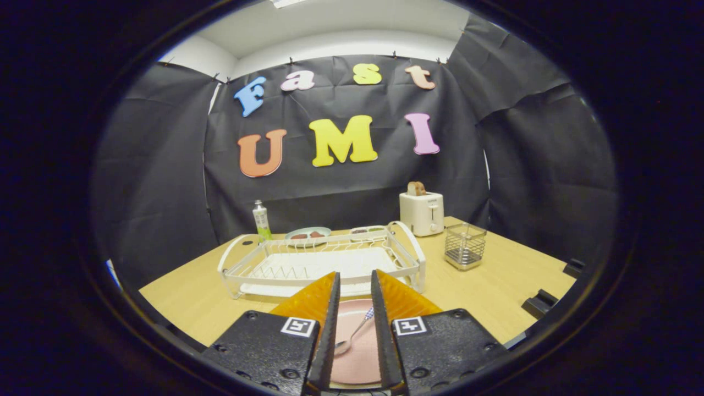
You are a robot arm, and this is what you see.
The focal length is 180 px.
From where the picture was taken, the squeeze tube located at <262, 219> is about 64 centimetres away.
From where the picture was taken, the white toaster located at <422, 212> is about 59 centimetres away.
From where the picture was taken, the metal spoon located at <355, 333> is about 19 centimetres away.
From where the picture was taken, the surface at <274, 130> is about 84 centimetres away.
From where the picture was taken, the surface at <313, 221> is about 89 centimetres away.
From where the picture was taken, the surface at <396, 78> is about 88 centimetres away.
